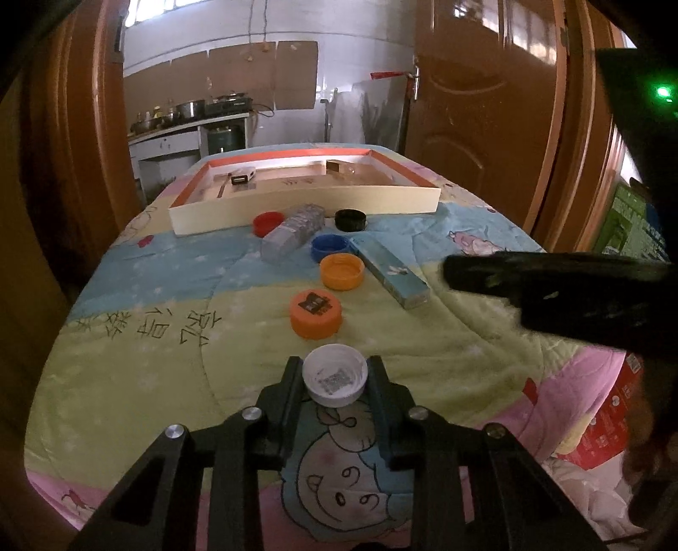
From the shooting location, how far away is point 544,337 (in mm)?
149

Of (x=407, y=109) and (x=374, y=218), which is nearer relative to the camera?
(x=374, y=218)

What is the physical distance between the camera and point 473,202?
0.356m

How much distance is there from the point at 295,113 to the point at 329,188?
2095 millimetres

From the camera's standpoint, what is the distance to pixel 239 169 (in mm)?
395

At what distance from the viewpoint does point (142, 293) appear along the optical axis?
162 millimetres

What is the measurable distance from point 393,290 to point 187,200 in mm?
263

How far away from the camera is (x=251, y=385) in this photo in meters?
0.121

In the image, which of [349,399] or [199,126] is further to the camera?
[199,126]

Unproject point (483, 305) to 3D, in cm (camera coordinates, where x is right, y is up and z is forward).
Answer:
(11.0, -0.7, 17.1)

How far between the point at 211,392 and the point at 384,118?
1.804 meters

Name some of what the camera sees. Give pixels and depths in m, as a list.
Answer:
- quilted bed (445,348): 0.143 m
- kitchen counter (187,127): 1.249 m
- white round plastic cap (336,374): 0.115 m
- cartoon-printed pastel quilt (148,339): 0.133 m
- shallow orange-rimmed cardboard tray (305,204): 0.248 m

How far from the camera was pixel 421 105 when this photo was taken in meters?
0.892

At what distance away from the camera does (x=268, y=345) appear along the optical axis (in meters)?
0.141

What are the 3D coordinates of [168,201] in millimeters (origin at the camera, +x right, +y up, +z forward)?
(-245, 138, 305)

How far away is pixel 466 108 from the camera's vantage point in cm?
62.4

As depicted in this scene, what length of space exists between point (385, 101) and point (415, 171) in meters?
1.330

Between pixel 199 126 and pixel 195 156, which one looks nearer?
pixel 199 126
